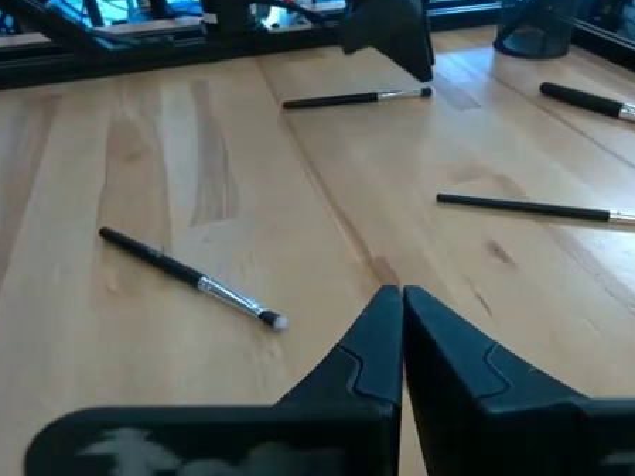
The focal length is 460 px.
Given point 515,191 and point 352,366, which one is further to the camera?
point 515,191

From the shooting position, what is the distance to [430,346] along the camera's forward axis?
7.7 cm

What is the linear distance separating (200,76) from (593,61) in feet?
1.33

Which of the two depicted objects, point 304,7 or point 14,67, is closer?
point 14,67

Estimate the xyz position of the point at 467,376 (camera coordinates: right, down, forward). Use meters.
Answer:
(0.021, 0.020, 0.064)

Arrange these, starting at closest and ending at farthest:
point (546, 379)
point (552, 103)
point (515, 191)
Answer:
point (546, 379) < point (515, 191) < point (552, 103)

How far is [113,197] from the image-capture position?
0.31m

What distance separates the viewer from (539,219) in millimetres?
266

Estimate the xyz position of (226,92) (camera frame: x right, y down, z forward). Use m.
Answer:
(-0.082, -0.135, 0.434)

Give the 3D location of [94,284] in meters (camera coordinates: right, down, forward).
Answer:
(-0.116, 0.024, 0.254)

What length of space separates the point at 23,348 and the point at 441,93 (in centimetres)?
35.6

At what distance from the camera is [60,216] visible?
30.2cm

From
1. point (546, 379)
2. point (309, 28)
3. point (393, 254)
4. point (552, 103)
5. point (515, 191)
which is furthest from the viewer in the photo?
point (309, 28)

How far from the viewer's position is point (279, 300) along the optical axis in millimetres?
235

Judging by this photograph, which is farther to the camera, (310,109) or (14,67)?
(14,67)

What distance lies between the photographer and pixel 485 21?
54.9cm

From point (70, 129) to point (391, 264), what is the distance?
0.30 meters

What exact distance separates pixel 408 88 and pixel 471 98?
0.195 feet

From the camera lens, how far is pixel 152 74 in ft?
1.58

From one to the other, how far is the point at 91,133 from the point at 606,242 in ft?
1.25

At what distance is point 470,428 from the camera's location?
0.06m

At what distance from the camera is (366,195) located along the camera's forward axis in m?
0.30
